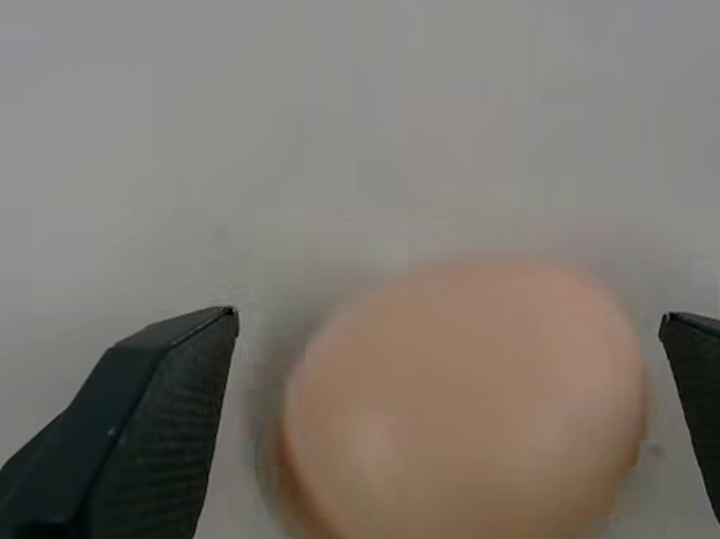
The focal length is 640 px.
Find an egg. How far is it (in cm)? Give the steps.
Position in the image: (452, 439)
Endpoints: (271, 471), (644, 377)
Apparent size = √((644 − 271)² + (471 − 377)²) = 385 px
Actual size ≈ 5.3 cm
Depth = focal length × actual size ÷ apparent size = 640 × 5.3 ÷ 385 = 8.8 cm
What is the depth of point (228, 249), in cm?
11.1
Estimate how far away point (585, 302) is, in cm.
9.2
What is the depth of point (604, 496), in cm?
8.4
